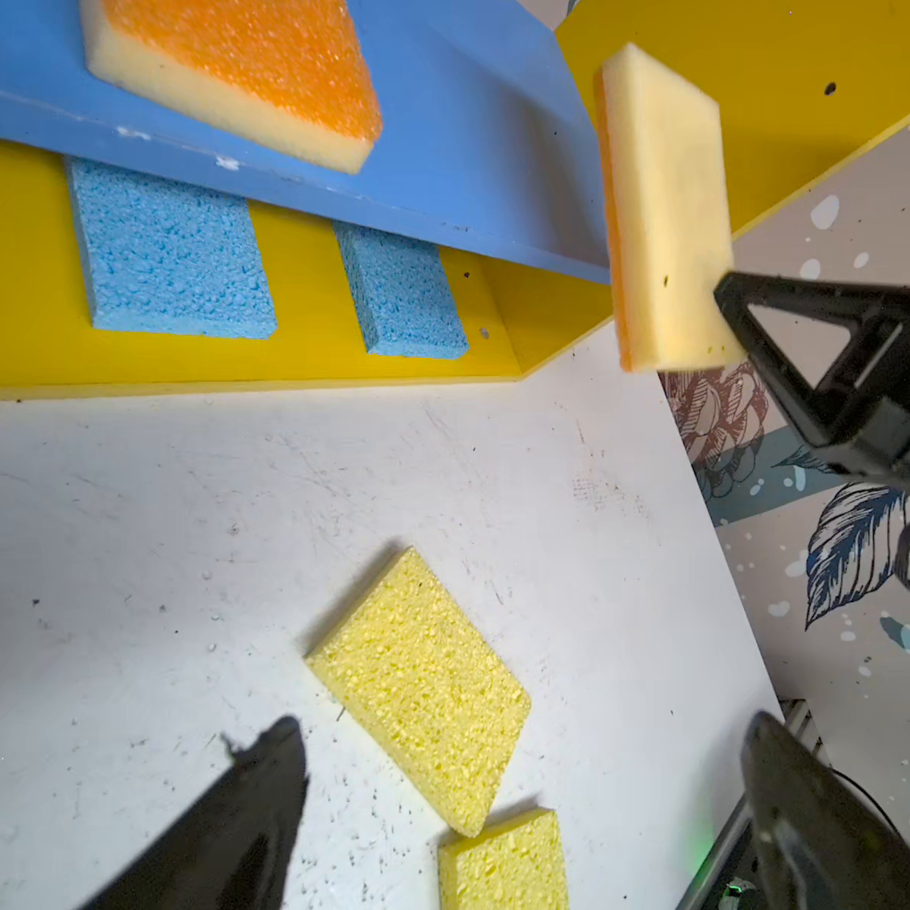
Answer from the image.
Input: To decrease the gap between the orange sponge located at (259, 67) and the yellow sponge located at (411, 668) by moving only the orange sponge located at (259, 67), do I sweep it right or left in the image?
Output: right
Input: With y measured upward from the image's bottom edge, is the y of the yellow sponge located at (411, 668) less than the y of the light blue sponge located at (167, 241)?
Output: yes
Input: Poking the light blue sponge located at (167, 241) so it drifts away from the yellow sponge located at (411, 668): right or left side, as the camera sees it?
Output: right
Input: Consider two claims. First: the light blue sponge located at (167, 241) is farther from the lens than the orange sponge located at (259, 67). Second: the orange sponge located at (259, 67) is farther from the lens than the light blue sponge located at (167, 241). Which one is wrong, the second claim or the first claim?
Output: the second claim
